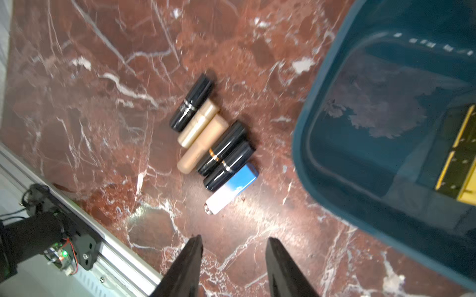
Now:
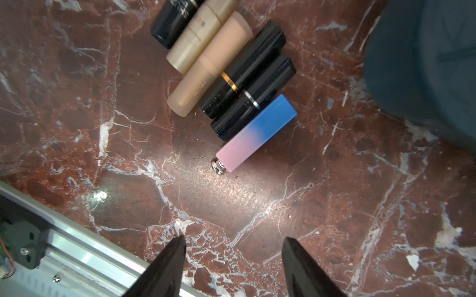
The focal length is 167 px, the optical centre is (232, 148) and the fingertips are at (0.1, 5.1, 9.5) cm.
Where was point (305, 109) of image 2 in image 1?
[268, 172]
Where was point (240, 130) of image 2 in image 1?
[221, 185]
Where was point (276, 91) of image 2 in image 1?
[243, 162]
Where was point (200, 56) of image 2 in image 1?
[196, 139]
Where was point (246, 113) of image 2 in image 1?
[224, 175]
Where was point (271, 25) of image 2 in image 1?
[237, 124]
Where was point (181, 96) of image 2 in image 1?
[185, 162]
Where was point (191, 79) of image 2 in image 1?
[191, 152]
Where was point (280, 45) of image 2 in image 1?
[243, 135]
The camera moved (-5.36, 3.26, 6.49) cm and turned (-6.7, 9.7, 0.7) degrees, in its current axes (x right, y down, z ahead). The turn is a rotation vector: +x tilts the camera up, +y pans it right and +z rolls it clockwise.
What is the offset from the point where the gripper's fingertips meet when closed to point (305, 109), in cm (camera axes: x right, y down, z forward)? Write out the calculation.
Match in image 1: (268, 172)
Lens distortion: small
Without the rotation = (268, 172) rotated by (6.7, -9.7, -0.7) degrees = (239, 152)
Parallax in x = 239 − 305 = -66 px
Pixels from centre = 239 − 232 = 7 px
Depth = (focal length × move right − pixels from centre × move ahead) ÷ parallax = (167 × (-5.36) − 7 × 6.49) ÷ (-66) = (-895.12 − 45.43) ÷ (-66) = -940.55 ÷ (-66) = 14.3 cm
Right of the camera ≈ 6.2 cm
Down from the camera ≈ -3.1 cm
Offset = (right, down, depth) − fingertips = (6.2, -3.1, 14.3) − (0.1, 5.1, 9.5) = (6.1, -8.2, 4.8) cm
Between the fingers? no
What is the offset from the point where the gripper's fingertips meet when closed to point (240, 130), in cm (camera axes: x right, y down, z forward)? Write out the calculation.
Match in image 1: (221, 185)
Lens distortion: small
Without the rotation = (221, 185) rotated by (6.7, -9.7, -0.7) degrees = (193, 166)
Parallax in x = 193 − 240 = -47 px
Pixels from centre = 193 − 232 = -39 px
Depth = (focal length × move right − pixels from centre × move ahead) ÷ parallax = (167 × (-5.36) − (-39) × 6.49) ÷ (-47) = (-895.12 − (-253.11)) ÷ (-47) = -642.01 ÷ (-47) = 13.7 cm
Right of the camera = (x − centre x) × depth ÷ focal length = (240 − 232) × 13.7 ÷ 167 = 0.7 cm
Down from the camera = (y − centre y) × depth ÷ focal length = (130 − 148) × 13.7 ÷ 167 = -1.5 cm
Offset = (right, down, depth) − fingertips = (0.7, -1.5, 13.7) − (0.1, 5.1, 9.5) = (0.6, -6.6, 4.2) cm
Between the fingers? no
